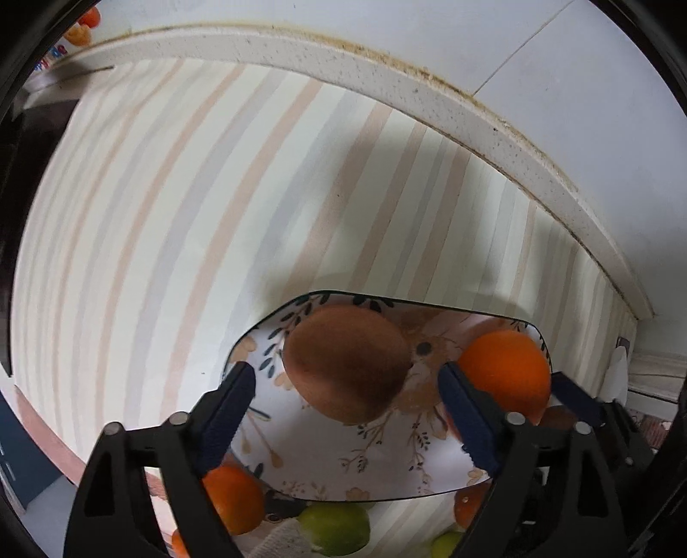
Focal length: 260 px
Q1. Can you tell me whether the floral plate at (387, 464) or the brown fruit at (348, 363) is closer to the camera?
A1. the brown fruit

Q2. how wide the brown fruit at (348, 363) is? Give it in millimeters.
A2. about 59 mm

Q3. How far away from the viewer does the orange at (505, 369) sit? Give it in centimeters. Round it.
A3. about 12 cm

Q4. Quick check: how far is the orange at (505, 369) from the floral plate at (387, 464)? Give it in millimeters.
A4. about 121 mm

